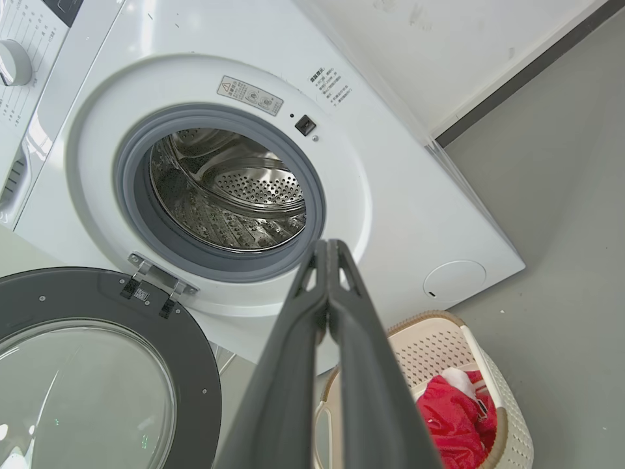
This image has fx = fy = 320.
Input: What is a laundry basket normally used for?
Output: It is used for holding and carrying clothes before or after washing.
Input: Need to know if the point at (49, 133) is further from the camera than the dial at (12, 61).
Output: yes
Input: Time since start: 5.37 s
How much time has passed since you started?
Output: 5.37 s
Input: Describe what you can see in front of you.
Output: I see a white front-loading washing machine with its door open, a cream basket holding red and white fabric on a grey floor, and my gripper in the foreground.
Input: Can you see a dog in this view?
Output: No, there is no dog.
Input: depth of the point at (251, 266)
Measure in mm.
Output: That's 650 mm.
